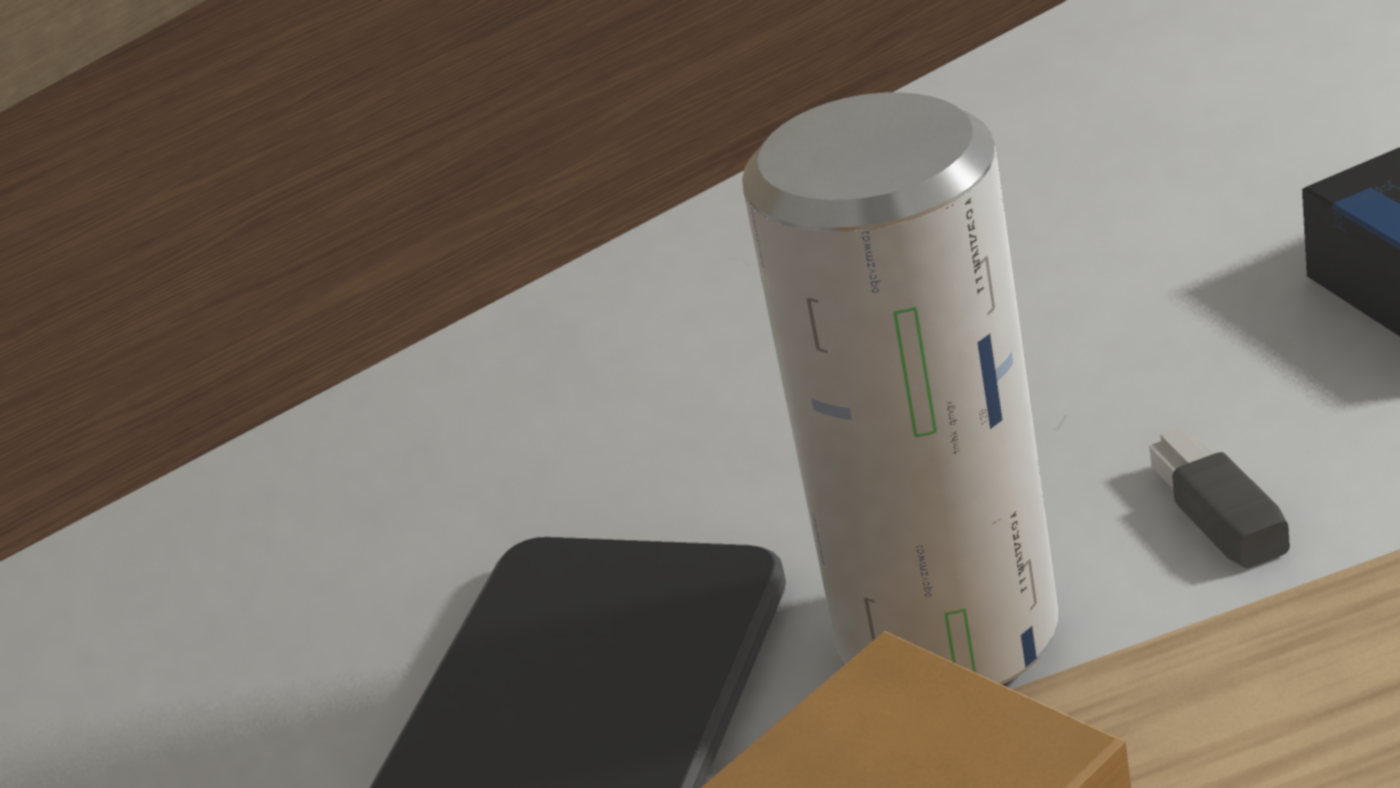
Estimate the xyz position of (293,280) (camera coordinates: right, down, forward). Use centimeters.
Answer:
(-42.5, -11.9, 249.8)

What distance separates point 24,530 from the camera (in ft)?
7.209

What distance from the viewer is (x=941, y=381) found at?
0.497 metres

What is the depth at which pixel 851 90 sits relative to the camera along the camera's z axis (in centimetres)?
261.7

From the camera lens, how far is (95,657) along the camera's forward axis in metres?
0.628

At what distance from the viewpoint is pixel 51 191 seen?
2788 mm

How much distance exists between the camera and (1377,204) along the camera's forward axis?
63.7cm

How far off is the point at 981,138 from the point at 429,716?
19.3cm

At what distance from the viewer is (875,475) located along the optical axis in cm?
51.1

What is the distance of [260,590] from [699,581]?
0.127 m

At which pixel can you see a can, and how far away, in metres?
(906, 377), 0.495 metres

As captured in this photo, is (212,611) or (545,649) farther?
(212,611)

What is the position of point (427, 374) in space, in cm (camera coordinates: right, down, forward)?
(-8.2, -0.6, 71.5)

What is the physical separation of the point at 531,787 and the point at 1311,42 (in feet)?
1.303

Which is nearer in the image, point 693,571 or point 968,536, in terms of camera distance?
point 968,536

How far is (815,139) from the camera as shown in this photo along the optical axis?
501 millimetres

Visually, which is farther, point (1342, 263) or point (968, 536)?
point (1342, 263)
